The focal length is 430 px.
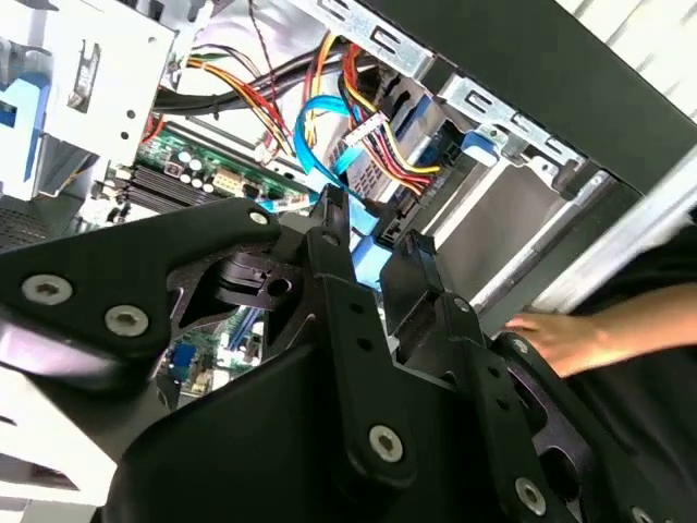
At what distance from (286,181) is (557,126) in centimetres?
23.3

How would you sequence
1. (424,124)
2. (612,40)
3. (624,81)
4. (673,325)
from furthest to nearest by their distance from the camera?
(673,325)
(612,40)
(424,124)
(624,81)

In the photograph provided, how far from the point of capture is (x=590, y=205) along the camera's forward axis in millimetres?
218

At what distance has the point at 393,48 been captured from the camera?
0.164m

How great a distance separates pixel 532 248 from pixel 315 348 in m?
0.189

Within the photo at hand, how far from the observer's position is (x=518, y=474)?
0.071 m

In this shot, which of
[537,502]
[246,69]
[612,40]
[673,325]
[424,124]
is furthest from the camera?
[673,325]

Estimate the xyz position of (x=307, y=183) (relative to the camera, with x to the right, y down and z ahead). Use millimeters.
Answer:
(-34, -66, 378)

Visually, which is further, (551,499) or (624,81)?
(624,81)

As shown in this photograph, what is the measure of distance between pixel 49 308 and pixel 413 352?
8.9 centimetres

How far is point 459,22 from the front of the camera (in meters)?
0.158

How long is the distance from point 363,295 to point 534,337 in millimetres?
464

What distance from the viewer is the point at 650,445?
618mm

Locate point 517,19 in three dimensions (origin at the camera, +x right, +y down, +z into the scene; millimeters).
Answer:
(64, -89, 159)

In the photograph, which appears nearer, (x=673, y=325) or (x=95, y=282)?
(x=95, y=282)

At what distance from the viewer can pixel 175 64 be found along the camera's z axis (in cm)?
25.9

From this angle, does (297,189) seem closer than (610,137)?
No

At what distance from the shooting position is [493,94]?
0.179m

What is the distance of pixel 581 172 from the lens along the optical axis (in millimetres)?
209

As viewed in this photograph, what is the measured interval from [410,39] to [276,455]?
6.06 inches

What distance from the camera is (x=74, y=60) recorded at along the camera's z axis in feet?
0.524

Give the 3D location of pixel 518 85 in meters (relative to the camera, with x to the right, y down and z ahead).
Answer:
(0.070, -0.071, 0.175)
